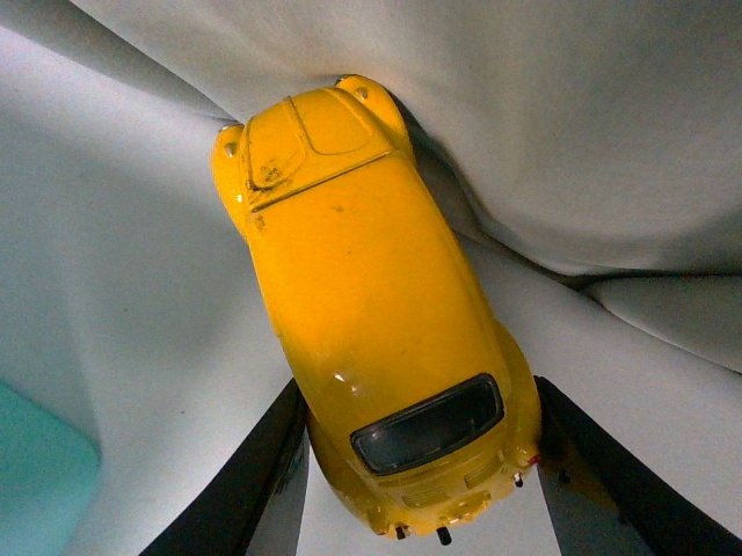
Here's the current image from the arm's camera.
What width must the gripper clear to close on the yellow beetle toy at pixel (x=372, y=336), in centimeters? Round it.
3 centimeters
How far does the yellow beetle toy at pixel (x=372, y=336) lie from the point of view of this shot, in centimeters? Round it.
7 centimeters
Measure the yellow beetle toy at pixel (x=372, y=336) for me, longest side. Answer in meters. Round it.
0.08 meters
